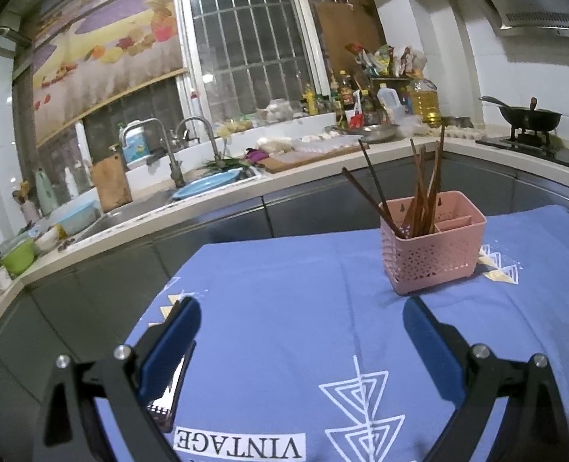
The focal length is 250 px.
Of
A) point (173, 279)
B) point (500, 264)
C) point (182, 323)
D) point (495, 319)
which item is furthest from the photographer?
point (173, 279)

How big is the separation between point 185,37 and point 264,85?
571mm

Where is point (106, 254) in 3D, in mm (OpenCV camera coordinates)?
(-597, 76, 671)

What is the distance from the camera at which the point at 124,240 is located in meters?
0.68

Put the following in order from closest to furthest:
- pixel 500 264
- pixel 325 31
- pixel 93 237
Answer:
pixel 500 264 → pixel 93 237 → pixel 325 31

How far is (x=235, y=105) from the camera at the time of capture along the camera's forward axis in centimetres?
128.8

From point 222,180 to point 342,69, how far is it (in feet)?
3.25

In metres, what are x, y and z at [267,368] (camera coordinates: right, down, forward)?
(-0.025, 0.180, 0.291)

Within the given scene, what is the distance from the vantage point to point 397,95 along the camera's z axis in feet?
3.36

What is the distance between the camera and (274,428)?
8.40 inches

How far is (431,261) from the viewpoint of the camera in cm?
31.3

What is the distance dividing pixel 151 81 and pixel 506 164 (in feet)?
5.18

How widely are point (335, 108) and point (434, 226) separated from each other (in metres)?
1.09

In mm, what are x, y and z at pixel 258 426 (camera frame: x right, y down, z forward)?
(-34, 222, 218)

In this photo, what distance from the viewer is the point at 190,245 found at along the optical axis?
2.450ft

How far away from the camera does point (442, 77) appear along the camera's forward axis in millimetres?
979

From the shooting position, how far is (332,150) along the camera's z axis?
2.805 ft

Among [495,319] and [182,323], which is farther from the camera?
[495,319]

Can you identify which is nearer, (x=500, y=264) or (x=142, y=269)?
(x=500, y=264)

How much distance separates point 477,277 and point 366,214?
0.56m

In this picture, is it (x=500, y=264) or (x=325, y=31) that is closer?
(x=500, y=264)

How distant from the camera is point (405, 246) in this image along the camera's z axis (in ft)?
0.99

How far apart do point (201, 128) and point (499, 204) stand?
4.497ft
